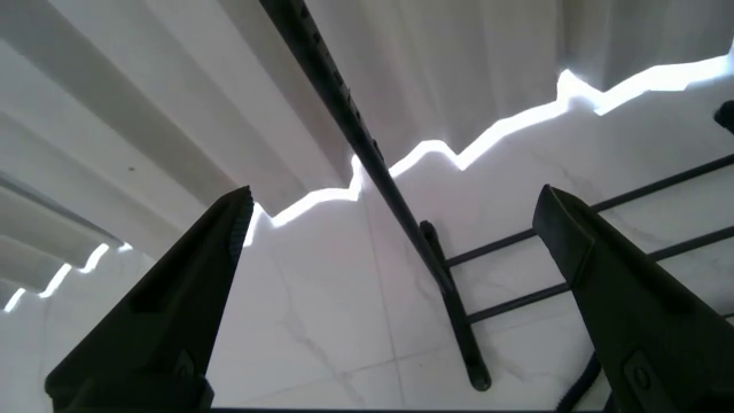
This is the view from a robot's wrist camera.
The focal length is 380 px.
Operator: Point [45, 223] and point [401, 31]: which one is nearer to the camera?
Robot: Point [401, 31] is closer.
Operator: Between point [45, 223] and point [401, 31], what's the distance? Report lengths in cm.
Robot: I get 120.1cm.
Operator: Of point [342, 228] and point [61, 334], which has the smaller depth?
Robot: Should be point [342, 228].
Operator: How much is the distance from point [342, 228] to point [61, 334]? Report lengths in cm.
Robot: ~100.1cm
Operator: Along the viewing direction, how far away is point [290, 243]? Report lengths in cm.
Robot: The camera is 106.2cm from point [290, 243].
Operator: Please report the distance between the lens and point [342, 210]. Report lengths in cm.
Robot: That's 106.0cm.
